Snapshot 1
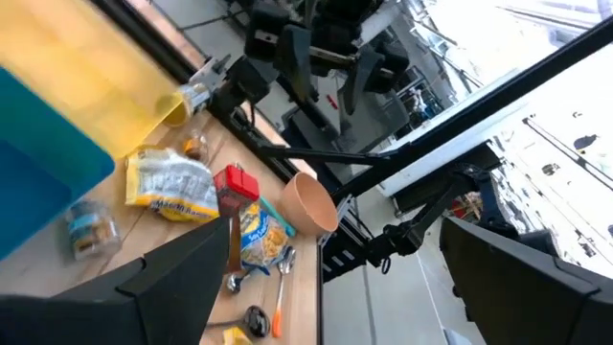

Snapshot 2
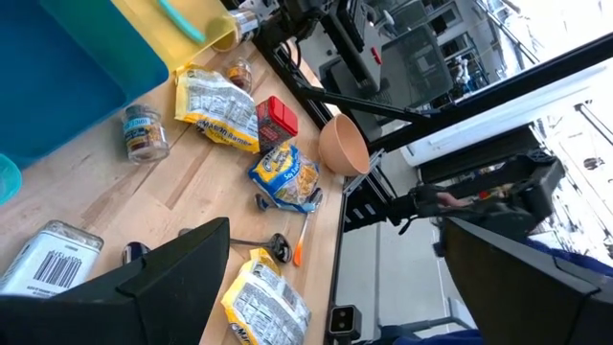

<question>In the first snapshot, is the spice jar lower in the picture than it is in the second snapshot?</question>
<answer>Yes</answer>
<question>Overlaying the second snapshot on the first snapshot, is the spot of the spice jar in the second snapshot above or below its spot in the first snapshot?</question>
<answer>Above</answer>
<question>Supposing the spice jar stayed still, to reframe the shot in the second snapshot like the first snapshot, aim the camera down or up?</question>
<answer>Up</answer>
